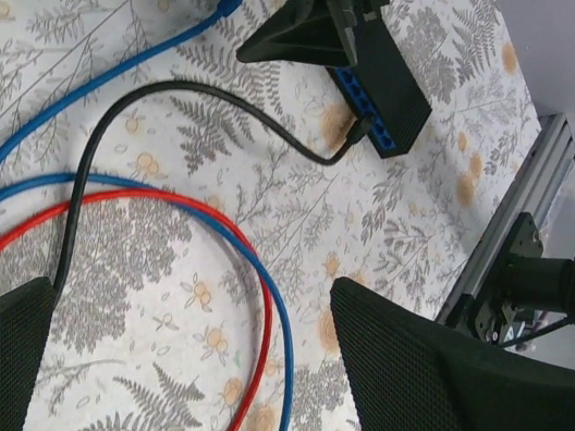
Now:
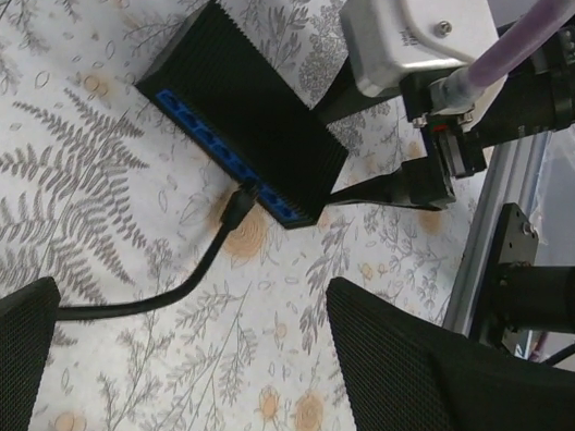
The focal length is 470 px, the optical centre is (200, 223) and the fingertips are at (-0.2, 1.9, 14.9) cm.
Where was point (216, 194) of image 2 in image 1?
[331, 104]
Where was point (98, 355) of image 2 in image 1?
[240, 170]
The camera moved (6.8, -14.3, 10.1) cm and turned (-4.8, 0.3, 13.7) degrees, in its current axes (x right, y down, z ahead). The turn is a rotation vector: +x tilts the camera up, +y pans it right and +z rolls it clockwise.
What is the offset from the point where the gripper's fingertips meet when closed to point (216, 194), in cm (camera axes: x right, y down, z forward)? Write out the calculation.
In image 1: (331, 104)
Lens distortion: small
Without the rotation = (331, 104) rotated by (4.8, -0.3, -13.7) degrees = (294, 33)
Shift in y = 33 - 194 = -161 px
Pixels from centre = 33 - 223 = -190 px
Depth = (focal length * move down - pixels from centre * move ahead) / shift = (470 * (-14.3) - (-190) * 10.1) / (-161) = (-6721 - (-1919)) / (-161) = -4802 / (-161) = 29.8 cm
Right of the camera = (x - centre x) * depth / focal length = (216 - 200) * 29.8 / 470 = 1.0 cm
Down from the camera = (y - centre y) * depth / focal length = (194 - 223) * 29.8 / 470 = -1.8 cm
From the fingertips = (right, down, depth) - fingertips = (1.0, -1.8, 29.8) - (-0.2, 1.9, 14.9) = (1.2, -3.7, 14.9) cm
Would the fingertips close on that exact spot? no
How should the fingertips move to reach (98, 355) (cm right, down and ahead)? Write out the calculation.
In image 1: (240, 170)
Lens distortion: small
Without the rotation = (240, 170) rotated by (4.8, -0.3, -13.7) degrees = (219, 122)
Shift in y = 122 - 355 = -233 px
Pixels from centre = 122 - 223 = -101 px
Depth = (focal length * move down - pixels from centre * move ahead) / shift = (470 * (-14.3) - (-101) * 10.1) / (-233) = (-6721 - (-1020.1)) / (-233) = -5700.9 / (-233) = 24.5 cm
Right of the camera = (x - centre x) * depth / focal length = (98 - 200) * 24.5 / 470 = -5.3 cm
Down from the camera = (y - centre y) * depth / focal length = (355 - 223) * 24.5 / 470 = 6.9 cm
From the fingertips = (right, down, depth) - fingertips = (-5.3, 6.9, 24.5) - (-0.2, 1.9, 14.9) = (-5.1, 5.0, 9.6) cm
Would the fingertips close on that exact spot? no
